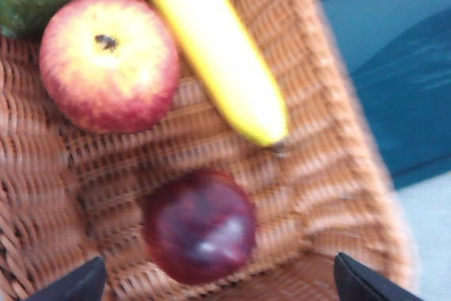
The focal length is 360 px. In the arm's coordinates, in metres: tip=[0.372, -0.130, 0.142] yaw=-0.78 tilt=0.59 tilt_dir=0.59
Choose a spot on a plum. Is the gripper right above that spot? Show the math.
Plum: pixel (198, 226)
Where the gripper would land: (209, 262)
Offset right in the picture ≈ -0.006 m
Offset up in the picture ≈ 0.017 m
Picture right, in the arm's axes = (cos(yaw), sin(yaw)) = (cos(-0.78), sin(-0.78)) = (0.711, -0.703)
Picture up, in the arm's axes = (-sin(yaw), cos(yaw)) = (0.703, 0.711)
Move = offset right × picture right + offset up × picture up = -0.006 × (0.711, -0.703) + 0.017 × (0.703, 0.711) = (0.008, 0.016) m
Goal = tip + move = (0.372, -0.130) + (0.008, 0.016) = (0.380, -0.114) m
Length of the move = √(0.008² + 0.016²) = 0.018 m
Lined up (within 0.02 m)? 0.018 < 0.02, so yes
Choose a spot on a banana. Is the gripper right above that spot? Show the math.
Banana: pixel (220, 59)
Where the gripper would land: (209, 262)
Offset right in the picture ≈ 0.008 m
Offset up in the picture ≈ 0.115 m
Picture right, in the arm's axes = (cos(yaw), sin(yaw)) = (cos(-0.78), sin(-0.78)) = (0.711, -0.703)
Picture up, in the arm's axes = (-sin(yaw), cos(yaw)) = (0.703, 0.711)
Move = offset right × picture right + offset up × picture up = 0.008 × (0.711, -0.703) + 0.115 × (0.703, 0.711) = (0.087, 0.076) m
Goal = tip + move = (0.372, -0.130) + (0.087, 0.076) = (0.459, -0.054) m
Length of the move = √(0.087² + 0.076²) = 0.116 m
Lined up (within 0.02 m)? 0.116 ≥ 0.02, so no
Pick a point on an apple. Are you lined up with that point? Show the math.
Apple: pixel (108, 62)
Where the gripper would land: (209, 262)
Offset right in the picture ≈ -0.049 m
Offset up in the picture ≈ 0.092 m
Picture right, in the arm's axes = (cos(yaw), sin(yaw)) = (cos(-0.78), sin(-0.78)) = (0.711, -0.703)
Picture up, in the arm's axes = (-sin(yaw), cos(yaw)) = (0.703, 0.711)
Move = offset right × picture right + offset up × picture up = -0.049 × (0.711, -0.703) + 0.092 × (0.703, 0.711) = (0.030, 0.100) m
Goal = tip + move = (0.372, -0.130) + (0.030, 0.100) = (0.402, -0.030) m
Length of the move = √(0.030² + 0.100²) = 0.104 m
Lined up (within 0.02 m)? 0.104 ≥ 0.02, so no
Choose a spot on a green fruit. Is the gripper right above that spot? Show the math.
Green fruit: pixel (20, 5)
Where the gripper would land: (209, 262)
Offset right in the picture ≈ -0.099 m
Offset up in the picture ≈ 0.133 m
Picture right, in the arm's axes = (cos(yaw), sin(yaw)) = (cos(-0.78), sin(-0.78)) = (0.711, -0.703)
Picture up, in the arm's axes = (-sin(yaw), cos(yaw)) = (0.703, 0.711)
Move = offset right × picture right + offset up × picture up = -0.099 × (0.711, -0.703) + 0.133 × (0.703, 0.711) = (0.023, 0.164) m
Goal = tip + move = (0.372, -0.130) + (0.023, 0.164) = (0.395, 0.034) m
Length of the move = √(0.023² + 0.164²) = 0.166 m
Lined up (within 0.02 m)? 0.166 ≥ 0.02, so no
